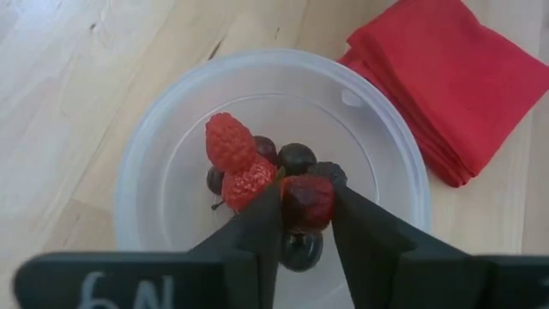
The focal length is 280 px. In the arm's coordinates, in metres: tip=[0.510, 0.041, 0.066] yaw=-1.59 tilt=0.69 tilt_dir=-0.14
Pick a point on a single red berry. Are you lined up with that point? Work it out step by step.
Single red berry: pixel (306, 199)
Going straight down, the gripper lands at: (300, 200)
Error right in the picture: about -0.001 m
Error up in the picture: about -0.002 m
Picture right, in the arm's axes = (cos(yaw), sin(yaw)) = (cos(-1.59), sin(-1.59)) = (-0.019, -1.000)
Picture up, in the arm's axes = (-sin(yaw), cos(yaw)) = (1.000, -0.019)
Move = error right * picture right + error up * picture up = -0.001 * (-0.019, -1.000) + (-0.002) * (1.000, -0.019) = (-0.002, 0.001) m
New position = tip + move = (0.510, 0.041) + (-0.002, 0.001) = (0.508, 0.042) m
Distance to move = sqrt((-0.002)^2 + 0.001^2) = 0.002 m
Lined up (within 0.02 m)? 0.002 < 0.02, so yes
